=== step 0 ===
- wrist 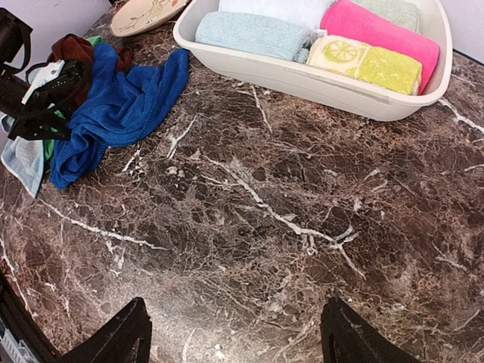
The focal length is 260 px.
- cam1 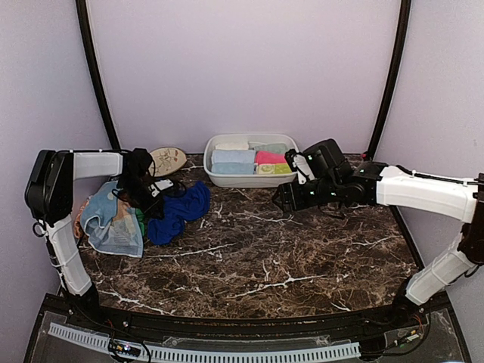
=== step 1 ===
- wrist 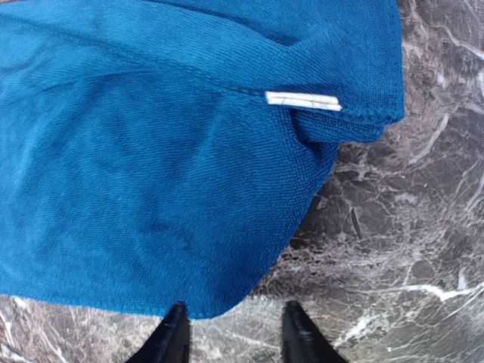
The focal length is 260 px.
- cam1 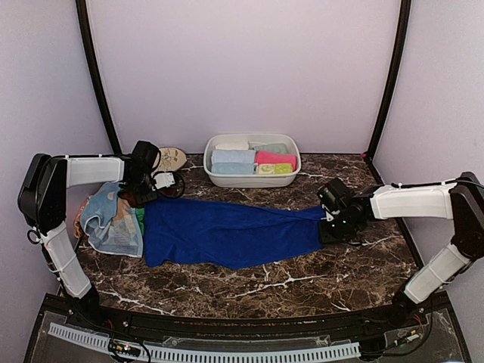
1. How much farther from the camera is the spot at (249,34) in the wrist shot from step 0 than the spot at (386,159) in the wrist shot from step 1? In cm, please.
17.6 cm
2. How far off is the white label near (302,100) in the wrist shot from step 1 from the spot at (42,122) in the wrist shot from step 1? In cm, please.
Roughly 13.2 cm
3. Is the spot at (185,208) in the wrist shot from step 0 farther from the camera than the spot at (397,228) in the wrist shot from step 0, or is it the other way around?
The spot at (185,208) in the wrist shot from step 0
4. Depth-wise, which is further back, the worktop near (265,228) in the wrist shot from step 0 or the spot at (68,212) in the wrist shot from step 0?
The spot at (68,212) in the wrist shot from step 0
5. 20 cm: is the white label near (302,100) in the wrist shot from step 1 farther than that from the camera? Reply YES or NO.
NO
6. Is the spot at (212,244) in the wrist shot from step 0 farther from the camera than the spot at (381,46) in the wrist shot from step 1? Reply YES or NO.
YES
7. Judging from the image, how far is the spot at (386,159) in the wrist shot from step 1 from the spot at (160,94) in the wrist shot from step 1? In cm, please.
Roughly 11.2 cm
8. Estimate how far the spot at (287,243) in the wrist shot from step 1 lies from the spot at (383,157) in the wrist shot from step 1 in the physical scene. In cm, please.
Roughly 6.3 cm
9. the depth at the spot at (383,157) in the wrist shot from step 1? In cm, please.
Roughly 11.3 cm
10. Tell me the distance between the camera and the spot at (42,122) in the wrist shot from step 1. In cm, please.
Roughly 11.2 cm
